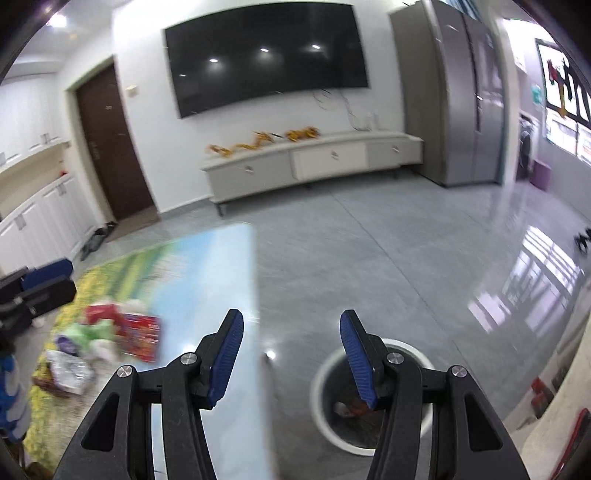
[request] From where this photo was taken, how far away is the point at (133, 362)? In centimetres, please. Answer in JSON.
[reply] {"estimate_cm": 25.1}
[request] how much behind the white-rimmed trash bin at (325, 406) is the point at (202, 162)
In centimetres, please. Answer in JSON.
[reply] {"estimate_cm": 127.5}
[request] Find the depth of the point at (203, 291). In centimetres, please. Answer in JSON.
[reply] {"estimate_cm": 35.2}
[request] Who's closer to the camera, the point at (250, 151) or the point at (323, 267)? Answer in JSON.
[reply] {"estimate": "point at (323, 267)"}
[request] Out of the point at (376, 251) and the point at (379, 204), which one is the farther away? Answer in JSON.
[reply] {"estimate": "point at (379, 204)"}
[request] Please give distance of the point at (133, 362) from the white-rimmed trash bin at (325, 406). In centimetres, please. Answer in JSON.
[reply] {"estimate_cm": 36.6}
